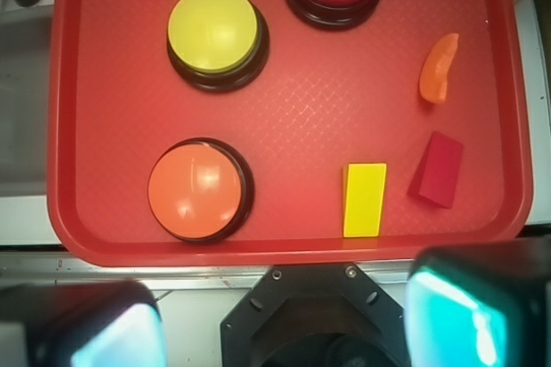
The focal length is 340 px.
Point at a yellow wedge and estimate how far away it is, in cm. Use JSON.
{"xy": [364, 199], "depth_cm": 27.9}
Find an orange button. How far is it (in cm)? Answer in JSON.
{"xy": [193, 186], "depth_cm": 24.4}
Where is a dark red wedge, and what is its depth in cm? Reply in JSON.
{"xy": [437, 169], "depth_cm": 28.4}
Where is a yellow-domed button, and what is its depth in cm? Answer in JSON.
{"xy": [215, 32], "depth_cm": 26.6}
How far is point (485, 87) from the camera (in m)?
0.300
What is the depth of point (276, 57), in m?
0.296
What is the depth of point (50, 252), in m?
0.297
